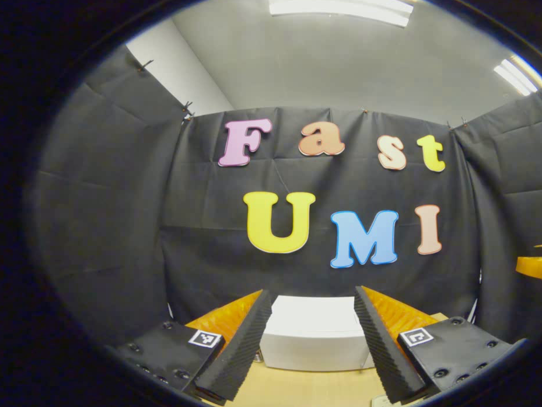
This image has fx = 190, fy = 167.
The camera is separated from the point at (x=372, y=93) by 1.858 meters.
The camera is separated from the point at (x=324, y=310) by 0.533 meters.
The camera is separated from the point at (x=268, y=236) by 0.887 meters.
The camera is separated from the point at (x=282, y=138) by 1.063 meters.
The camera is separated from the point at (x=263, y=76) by 2.013 meters.
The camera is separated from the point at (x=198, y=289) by 0.849 meters.
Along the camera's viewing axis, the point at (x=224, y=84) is 2.185 meters out.
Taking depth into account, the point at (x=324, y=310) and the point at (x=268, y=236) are 0.471 meters apart.
